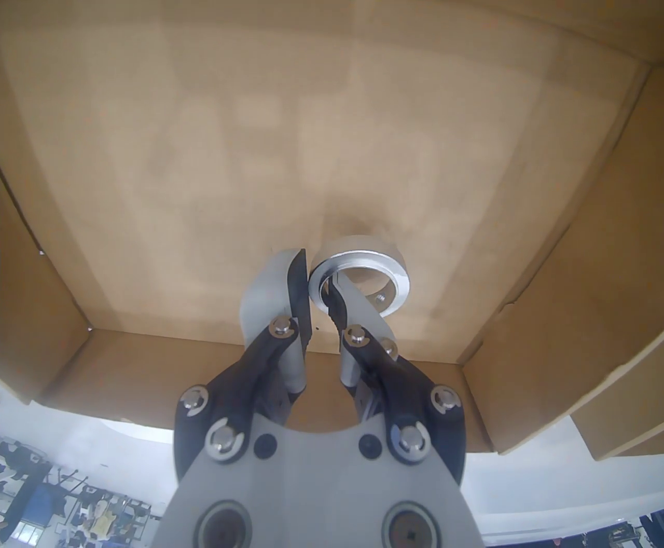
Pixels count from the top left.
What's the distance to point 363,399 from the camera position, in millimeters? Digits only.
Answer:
86
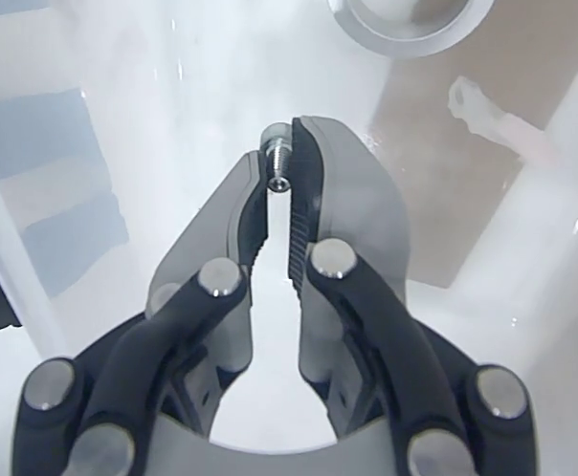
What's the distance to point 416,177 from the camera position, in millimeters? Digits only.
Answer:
191
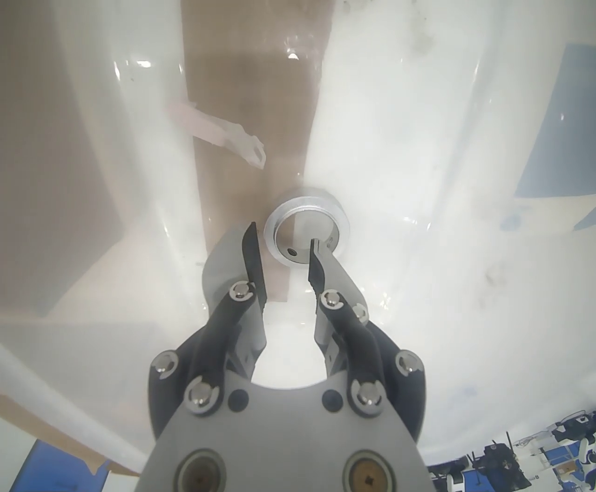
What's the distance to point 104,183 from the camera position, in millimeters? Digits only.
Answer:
122
